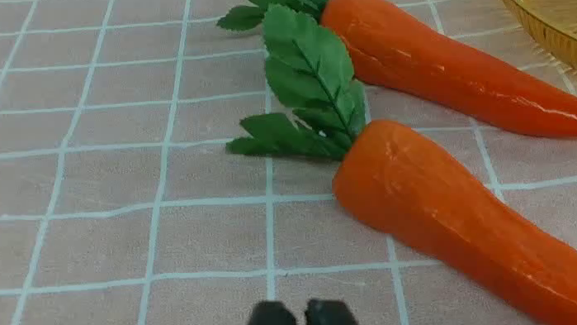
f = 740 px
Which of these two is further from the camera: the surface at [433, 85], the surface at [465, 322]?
surface at [433, 85]

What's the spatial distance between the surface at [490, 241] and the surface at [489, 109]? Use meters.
0.100

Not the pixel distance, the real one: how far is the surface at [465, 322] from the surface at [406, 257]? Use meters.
0.035

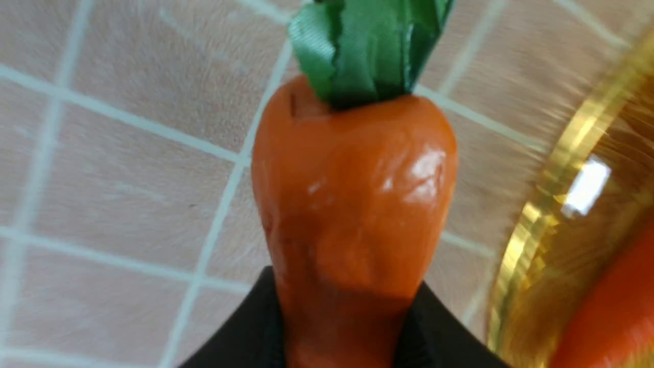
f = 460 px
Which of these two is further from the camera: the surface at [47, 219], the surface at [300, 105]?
surface at [47, 219]

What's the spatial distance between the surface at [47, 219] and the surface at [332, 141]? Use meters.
0.090

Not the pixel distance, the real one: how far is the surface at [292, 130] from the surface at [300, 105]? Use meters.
0.005

